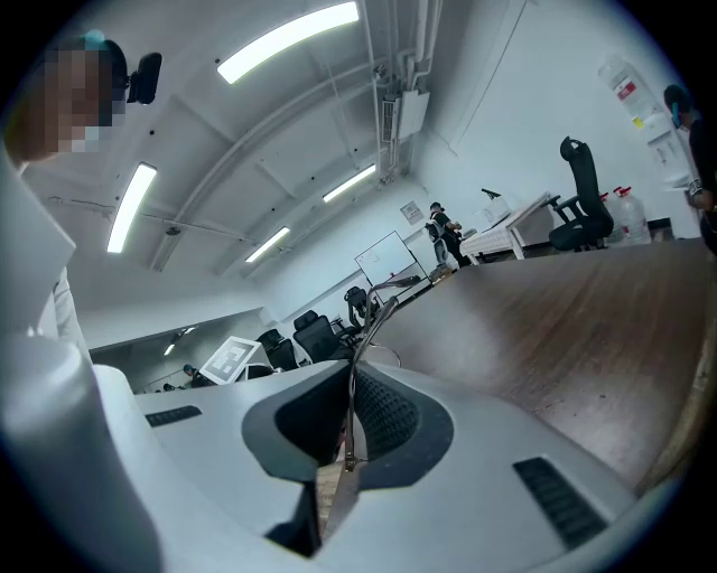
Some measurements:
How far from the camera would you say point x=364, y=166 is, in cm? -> 328.3
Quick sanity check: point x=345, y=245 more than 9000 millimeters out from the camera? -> no
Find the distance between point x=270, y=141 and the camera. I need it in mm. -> 1753
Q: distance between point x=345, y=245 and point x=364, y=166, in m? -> 1.989
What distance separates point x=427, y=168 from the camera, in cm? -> 329.9
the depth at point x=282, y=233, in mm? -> 3239
